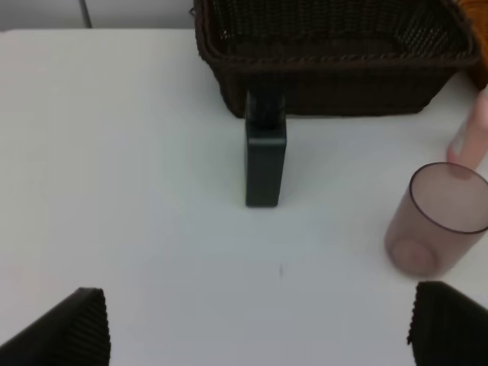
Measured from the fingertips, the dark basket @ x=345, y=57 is 38.5 centimeters away.
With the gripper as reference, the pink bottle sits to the right.
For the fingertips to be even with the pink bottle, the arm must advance 34.3 centimeters.
